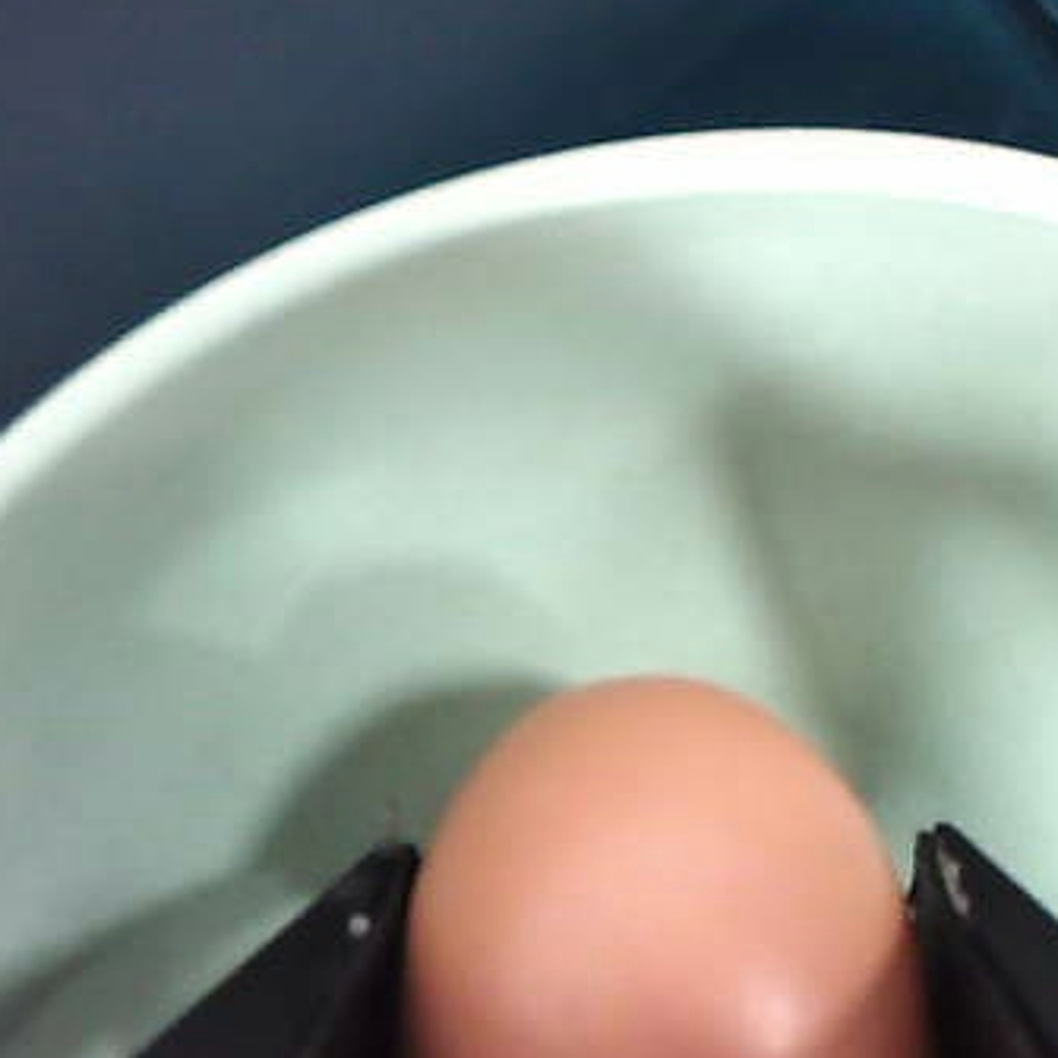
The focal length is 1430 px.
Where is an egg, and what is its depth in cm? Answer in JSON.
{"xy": [671, 996], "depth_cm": 9.6}
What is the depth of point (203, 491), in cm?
9.9
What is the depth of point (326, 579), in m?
0.119
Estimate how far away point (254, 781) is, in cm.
12.6
